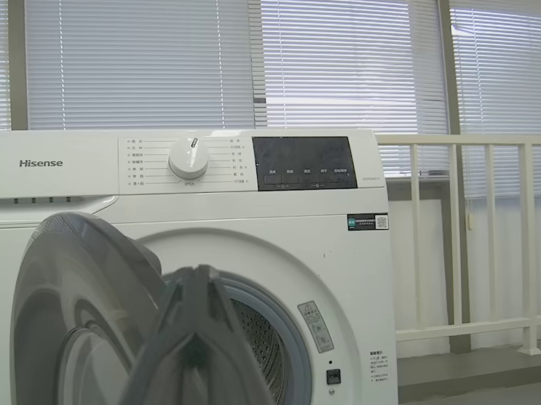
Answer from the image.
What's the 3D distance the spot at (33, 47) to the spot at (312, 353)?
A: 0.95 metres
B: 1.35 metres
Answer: B
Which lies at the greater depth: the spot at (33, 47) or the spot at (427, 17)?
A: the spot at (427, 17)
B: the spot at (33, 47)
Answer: A
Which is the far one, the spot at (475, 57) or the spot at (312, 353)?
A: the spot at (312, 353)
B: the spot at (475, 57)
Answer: B
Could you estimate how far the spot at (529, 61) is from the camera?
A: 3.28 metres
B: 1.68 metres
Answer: B
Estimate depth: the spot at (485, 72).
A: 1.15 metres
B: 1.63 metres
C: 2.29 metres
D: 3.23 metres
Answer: B
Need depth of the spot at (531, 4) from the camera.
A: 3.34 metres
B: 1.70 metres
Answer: B
